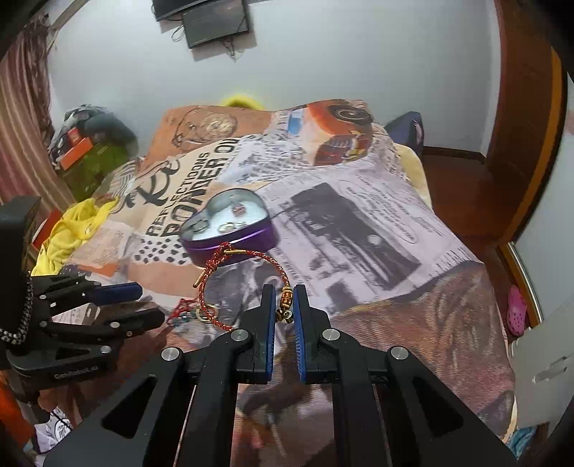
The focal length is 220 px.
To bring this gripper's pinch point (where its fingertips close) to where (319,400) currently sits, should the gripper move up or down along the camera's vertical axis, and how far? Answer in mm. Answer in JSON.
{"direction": "down", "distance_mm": 65}

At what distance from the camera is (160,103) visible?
4.028 feet

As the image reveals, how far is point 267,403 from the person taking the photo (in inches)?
4.42

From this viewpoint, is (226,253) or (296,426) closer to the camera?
(296,426)

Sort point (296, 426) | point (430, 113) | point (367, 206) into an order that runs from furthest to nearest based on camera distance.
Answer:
point (430, 113), point (367, 206), point (296, 426)

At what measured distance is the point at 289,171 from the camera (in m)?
0.348

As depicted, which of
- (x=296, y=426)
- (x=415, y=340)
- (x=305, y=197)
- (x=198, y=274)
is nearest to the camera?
(x=296, y=426)

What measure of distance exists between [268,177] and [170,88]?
1454 millimetres

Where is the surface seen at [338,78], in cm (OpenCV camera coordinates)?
(37.3, -101.2, 111.0)

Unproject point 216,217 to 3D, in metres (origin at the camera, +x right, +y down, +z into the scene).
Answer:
(-0.074, -0.023, 0.252)

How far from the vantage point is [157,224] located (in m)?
0.291

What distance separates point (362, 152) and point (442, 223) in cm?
24.5

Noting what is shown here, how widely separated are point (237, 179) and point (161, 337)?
0.843 ft

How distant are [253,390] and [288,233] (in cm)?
15.7

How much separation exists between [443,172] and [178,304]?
5.942 feet

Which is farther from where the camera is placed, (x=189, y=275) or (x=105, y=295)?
(x=189, y=275)

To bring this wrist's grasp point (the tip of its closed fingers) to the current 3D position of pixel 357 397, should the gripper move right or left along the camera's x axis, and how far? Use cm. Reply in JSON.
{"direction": "right", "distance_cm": 2.1}

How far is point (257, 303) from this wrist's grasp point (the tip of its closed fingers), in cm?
5.5

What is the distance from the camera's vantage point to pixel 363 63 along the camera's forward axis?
1006mm

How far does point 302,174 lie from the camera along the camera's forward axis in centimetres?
32.2

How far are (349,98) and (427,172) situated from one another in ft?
2.526

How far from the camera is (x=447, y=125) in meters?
1.208

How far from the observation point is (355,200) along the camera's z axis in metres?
0.250

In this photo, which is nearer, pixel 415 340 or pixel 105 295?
pixel 415 340

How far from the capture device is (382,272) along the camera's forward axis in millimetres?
172

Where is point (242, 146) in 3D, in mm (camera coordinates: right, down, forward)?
(-73, -178, 406)

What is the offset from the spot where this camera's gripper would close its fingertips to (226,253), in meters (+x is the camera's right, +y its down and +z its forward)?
(-0.037, -0.026, 0.020)
